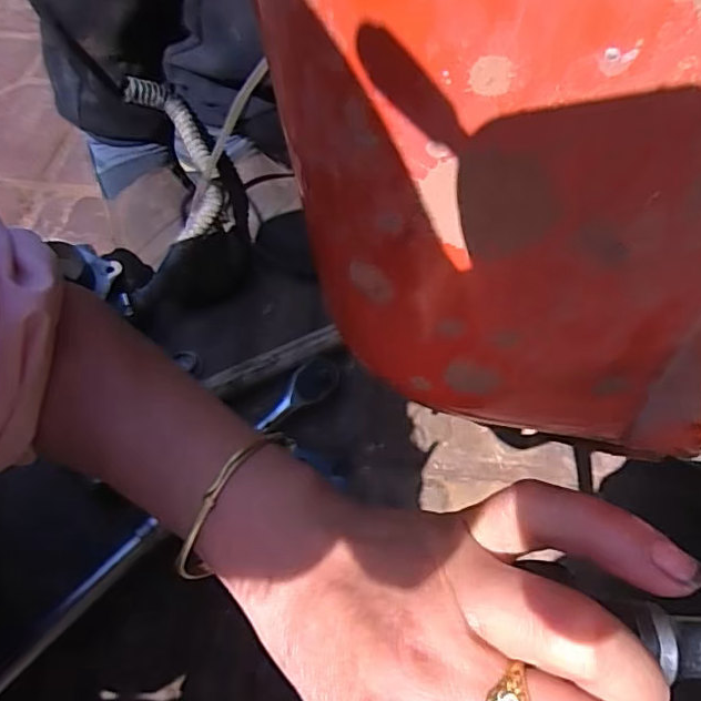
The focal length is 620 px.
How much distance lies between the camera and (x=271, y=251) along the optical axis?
0.705 metres

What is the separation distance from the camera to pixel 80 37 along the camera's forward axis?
0.562 m

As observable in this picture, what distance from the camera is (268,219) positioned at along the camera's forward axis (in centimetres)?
68.7

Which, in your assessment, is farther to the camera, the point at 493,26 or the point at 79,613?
the point at 79,613

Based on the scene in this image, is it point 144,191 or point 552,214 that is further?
point 144,191

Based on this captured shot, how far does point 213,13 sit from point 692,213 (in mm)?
565

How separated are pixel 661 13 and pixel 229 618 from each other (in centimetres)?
54.9

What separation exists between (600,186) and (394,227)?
41 millimetres

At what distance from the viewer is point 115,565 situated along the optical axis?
1.788 feet

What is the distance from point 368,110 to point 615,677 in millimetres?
128

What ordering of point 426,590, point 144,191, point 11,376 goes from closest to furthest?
point 426,590 → point 11,376 → point 144,191

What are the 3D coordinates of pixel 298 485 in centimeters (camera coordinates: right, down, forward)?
(-1.9, 4.9, 23.0)

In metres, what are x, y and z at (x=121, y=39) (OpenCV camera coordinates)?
(-0.216, -0.294, 0.579)

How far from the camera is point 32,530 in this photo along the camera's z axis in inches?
22.22

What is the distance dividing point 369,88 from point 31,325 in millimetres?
209

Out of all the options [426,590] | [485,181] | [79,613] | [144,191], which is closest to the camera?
[485,181]

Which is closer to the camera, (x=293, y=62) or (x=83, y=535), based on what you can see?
(x=293, y=62)

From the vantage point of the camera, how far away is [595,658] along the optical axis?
136mm

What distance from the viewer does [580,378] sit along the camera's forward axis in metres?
0.166

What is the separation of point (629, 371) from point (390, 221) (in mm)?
77

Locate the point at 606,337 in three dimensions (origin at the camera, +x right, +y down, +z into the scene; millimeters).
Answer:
(60, -3, 148)

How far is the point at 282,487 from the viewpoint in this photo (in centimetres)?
22.9

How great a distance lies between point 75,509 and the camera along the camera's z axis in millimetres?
579
